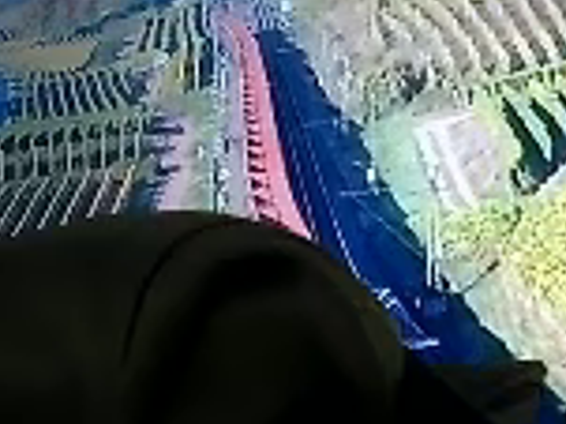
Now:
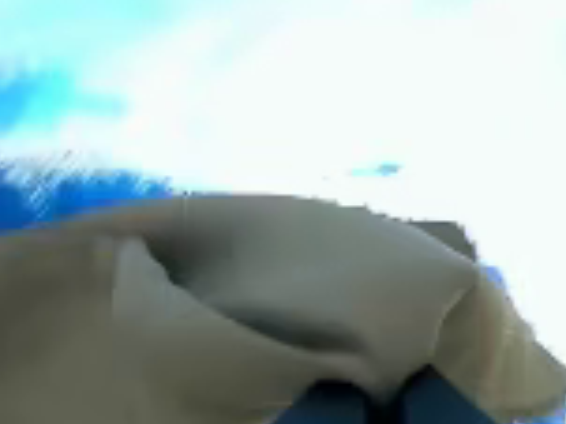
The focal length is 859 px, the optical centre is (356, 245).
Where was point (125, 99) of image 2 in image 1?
out of view
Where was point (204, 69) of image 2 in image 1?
out of view
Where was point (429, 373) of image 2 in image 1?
on the gripper
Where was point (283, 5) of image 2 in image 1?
out of view
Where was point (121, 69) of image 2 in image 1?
out of view
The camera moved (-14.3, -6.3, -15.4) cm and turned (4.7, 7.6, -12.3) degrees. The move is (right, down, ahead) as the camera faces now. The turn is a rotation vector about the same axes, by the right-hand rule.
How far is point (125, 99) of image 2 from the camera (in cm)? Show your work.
In image 1: out of view, so can't triangulate
Depth ≈ 58.3 cm
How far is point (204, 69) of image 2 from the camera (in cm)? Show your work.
In image 1: out of view, so can't triangulate
Depth ≈ 58.4 cm
